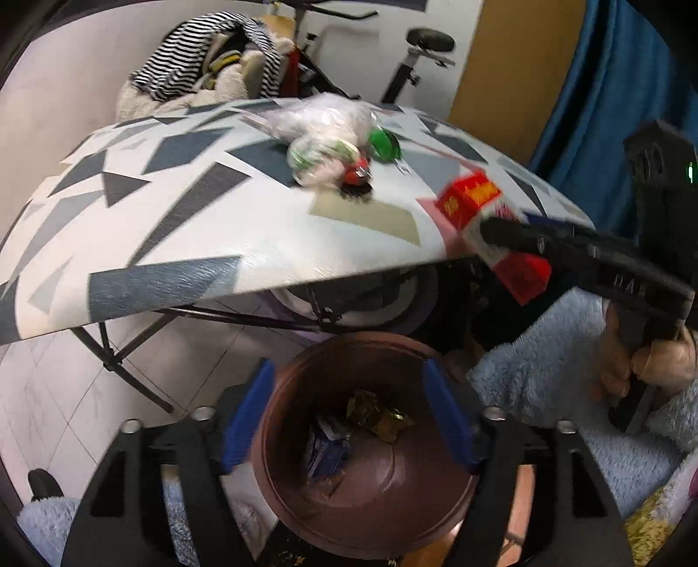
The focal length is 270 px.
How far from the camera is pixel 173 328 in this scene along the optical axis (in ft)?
2.039

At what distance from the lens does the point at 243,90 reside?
0.549m

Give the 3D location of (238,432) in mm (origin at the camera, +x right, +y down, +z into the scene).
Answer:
(-34, 45, 71)

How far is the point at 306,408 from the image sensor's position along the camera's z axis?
0.362m

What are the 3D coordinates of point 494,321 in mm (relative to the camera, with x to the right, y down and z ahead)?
(420, 89, 682)

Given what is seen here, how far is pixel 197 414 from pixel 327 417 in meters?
0.397

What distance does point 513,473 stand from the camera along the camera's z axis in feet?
0.153

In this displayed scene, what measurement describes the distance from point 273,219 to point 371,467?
44.4 centimetres

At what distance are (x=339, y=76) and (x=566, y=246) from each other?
5.007 feet

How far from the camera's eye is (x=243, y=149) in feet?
0.864

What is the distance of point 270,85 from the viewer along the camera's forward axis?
0.633 metres

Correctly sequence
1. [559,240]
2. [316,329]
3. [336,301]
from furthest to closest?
[336,301] → [316,329] → [559,240]

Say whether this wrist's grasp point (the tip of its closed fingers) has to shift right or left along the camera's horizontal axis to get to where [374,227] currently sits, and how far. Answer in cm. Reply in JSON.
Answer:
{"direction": "right", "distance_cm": 2.1}

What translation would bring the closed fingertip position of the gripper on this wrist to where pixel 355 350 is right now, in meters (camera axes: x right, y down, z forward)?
(0.010, 0.037, 0.184)

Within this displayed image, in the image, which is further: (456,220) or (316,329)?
(316,329)

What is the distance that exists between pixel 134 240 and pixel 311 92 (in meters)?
1.253

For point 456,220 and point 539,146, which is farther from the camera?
point 539,146

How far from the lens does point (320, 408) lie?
15.94 inches

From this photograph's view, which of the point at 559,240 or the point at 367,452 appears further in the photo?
the point at 367,452

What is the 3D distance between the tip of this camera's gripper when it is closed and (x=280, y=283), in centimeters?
6.2

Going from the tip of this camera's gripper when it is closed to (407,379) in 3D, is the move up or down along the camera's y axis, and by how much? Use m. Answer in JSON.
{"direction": "down", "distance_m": 0.089}

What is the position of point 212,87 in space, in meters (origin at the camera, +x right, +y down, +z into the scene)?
(-0.410, -0.618, 0.566)

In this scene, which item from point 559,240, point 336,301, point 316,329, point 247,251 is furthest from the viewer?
point 336,301

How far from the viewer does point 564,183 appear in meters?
0.450

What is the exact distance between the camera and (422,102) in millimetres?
1067

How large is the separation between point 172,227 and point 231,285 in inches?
2.96
